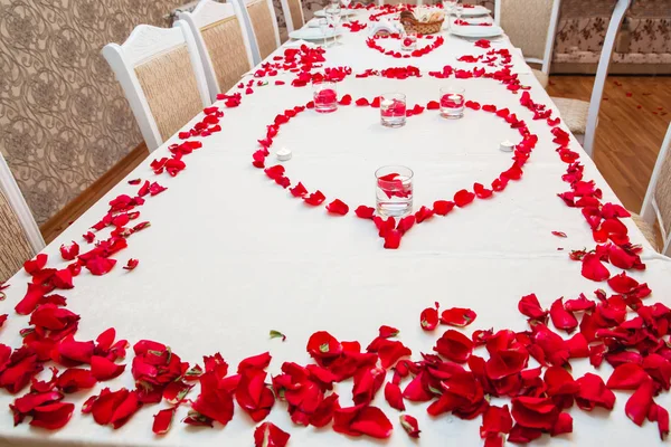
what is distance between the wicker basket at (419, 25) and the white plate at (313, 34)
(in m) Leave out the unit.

0.454

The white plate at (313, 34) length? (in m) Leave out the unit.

0.227

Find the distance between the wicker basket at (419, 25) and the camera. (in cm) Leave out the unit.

283.2

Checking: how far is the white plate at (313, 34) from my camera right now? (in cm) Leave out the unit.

288.1

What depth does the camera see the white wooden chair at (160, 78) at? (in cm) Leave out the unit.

210.3

